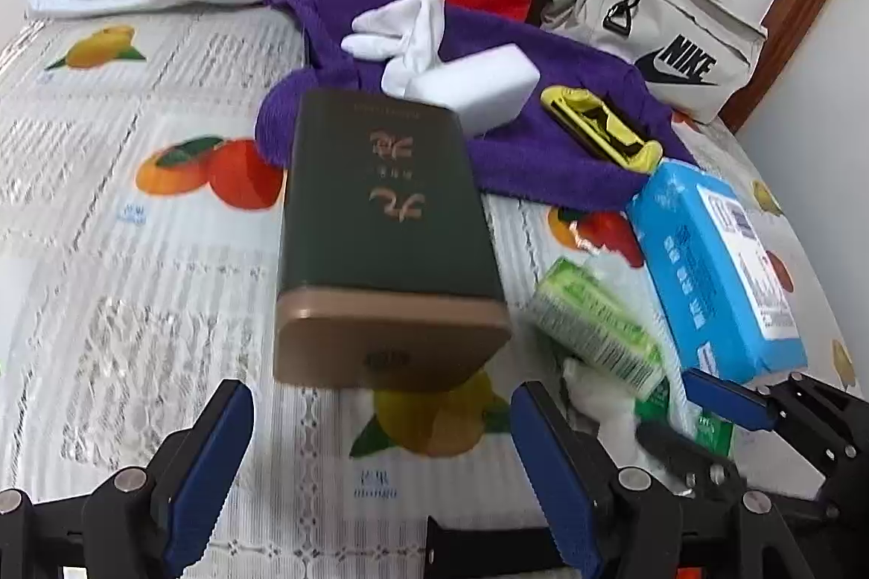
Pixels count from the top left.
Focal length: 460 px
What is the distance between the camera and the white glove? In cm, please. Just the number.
29.9
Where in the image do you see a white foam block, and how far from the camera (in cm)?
x=479, y=88, 23.7 centimeters
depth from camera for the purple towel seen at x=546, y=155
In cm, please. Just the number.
25.7
